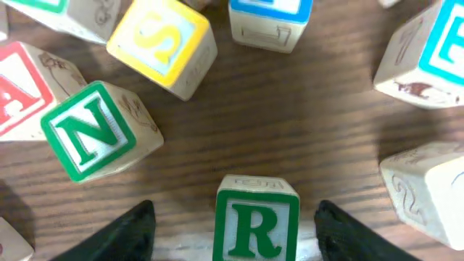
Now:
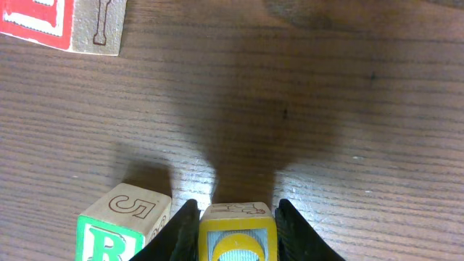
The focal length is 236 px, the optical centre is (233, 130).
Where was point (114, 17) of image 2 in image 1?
out of view
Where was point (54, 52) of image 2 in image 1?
out of view
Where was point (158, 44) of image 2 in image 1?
out of view
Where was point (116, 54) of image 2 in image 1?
out of view
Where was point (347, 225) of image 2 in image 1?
out of view
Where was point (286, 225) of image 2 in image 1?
on the gripper
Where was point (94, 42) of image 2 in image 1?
out of view
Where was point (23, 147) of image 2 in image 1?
out of view
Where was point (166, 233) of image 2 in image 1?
on the gripper
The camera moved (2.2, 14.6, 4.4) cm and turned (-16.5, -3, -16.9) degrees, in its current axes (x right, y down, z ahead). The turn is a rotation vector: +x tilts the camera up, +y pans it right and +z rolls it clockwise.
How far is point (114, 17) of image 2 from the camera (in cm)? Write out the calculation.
Match in image 1: out of view, so can't triangulate
Estimated depth ≈ 9.8 cm
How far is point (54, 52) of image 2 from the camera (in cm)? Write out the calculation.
Match in image 1: out of view, so can't triangulate
Estimated depth ≈ 11.3 cm
